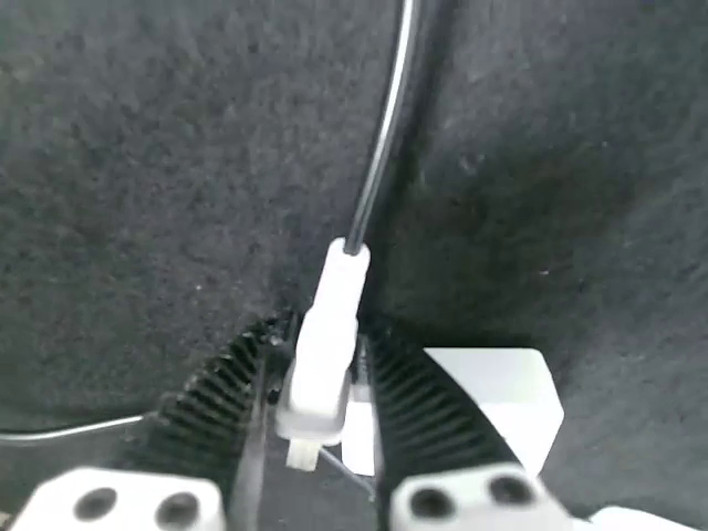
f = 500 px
Please report the distance between the lens and the slim white plastic plug at (330, 333). (in inches) Round it. Return JSON.
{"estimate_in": 4}
Estimate how far from the lens the point at (486, 474) is. (in inches) Round it. Return JSON.
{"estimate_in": 3}
Tell me if the point at (95, 450) is farther away than the point at (278, 305). Return JSON.
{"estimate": true}
distance camera the point at (257, 446)
(in inches) Round it. Return JSON.
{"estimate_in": 4}
Give the depth of the point at (394, 17) relative to the camera. (in inches) Round it. Return JSON.
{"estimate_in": 3}
Find the real distance, not the image one, between the point at (95, 450) and the slim white plastic plug at (330, 333). (in inches) Round it. Return JSON.
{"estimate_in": 4}
How far from the camera would you say the point at (513, 349) is in inches? Round it. Return JSON.
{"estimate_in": 5}
How far away does the point at (652, 252) sit from the point where this was shot in inches? Round it. Return JSON.
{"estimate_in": 4}
